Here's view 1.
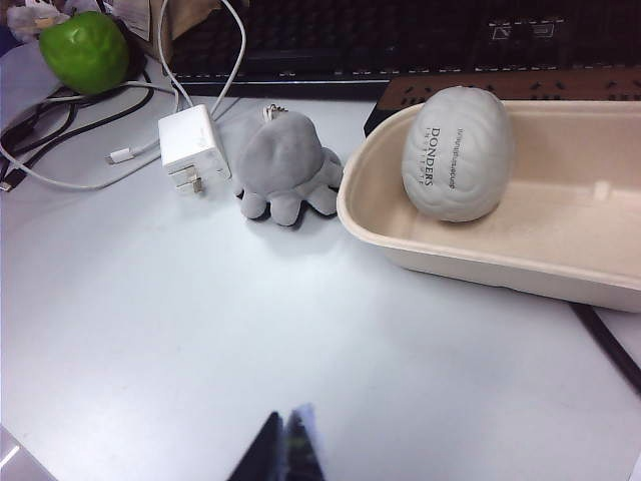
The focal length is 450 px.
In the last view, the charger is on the left.
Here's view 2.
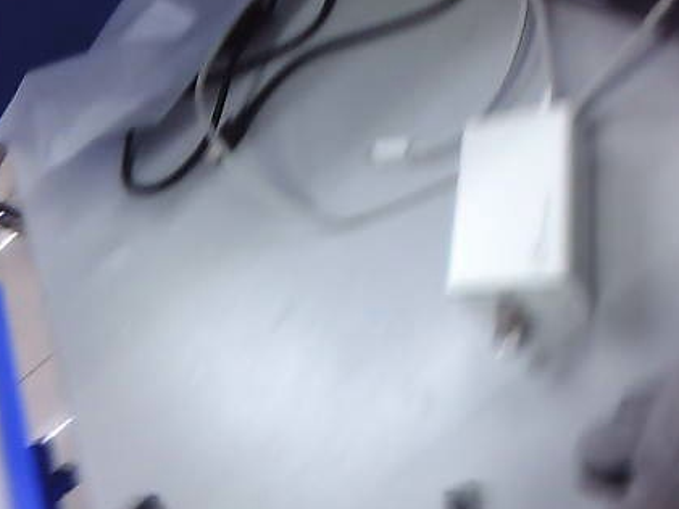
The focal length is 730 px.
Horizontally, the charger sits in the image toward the right.
